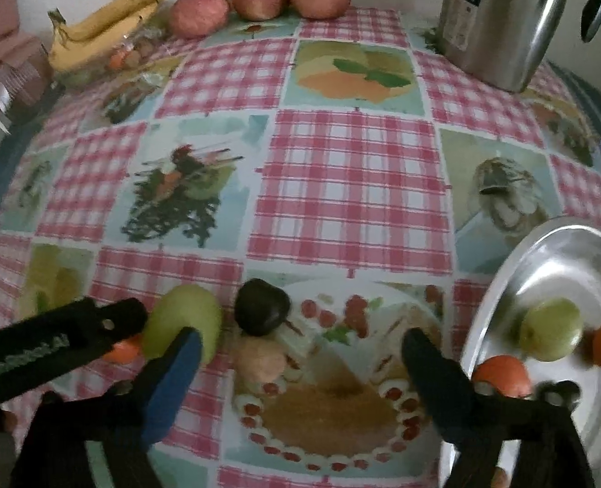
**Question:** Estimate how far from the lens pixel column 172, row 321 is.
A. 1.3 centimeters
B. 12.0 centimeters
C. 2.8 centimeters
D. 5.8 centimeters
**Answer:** B.

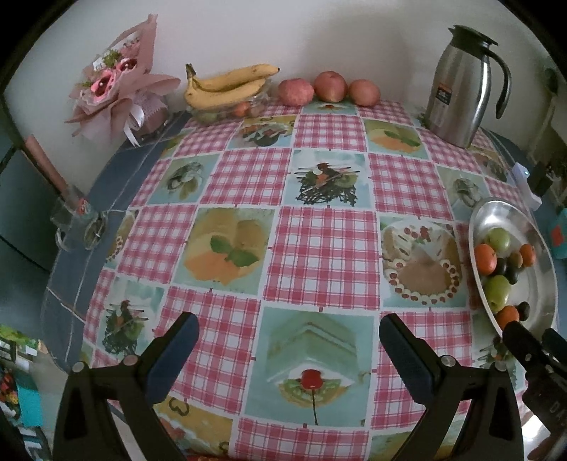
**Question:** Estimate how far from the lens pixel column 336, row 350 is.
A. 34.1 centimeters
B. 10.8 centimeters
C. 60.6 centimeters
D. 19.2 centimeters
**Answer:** D.

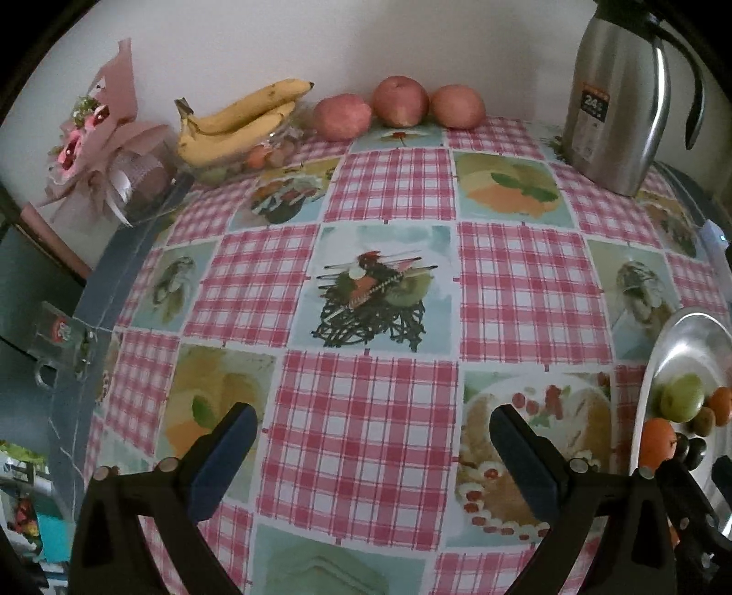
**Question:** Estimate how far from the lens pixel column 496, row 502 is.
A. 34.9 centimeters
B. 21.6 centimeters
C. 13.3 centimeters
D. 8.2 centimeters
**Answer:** C.

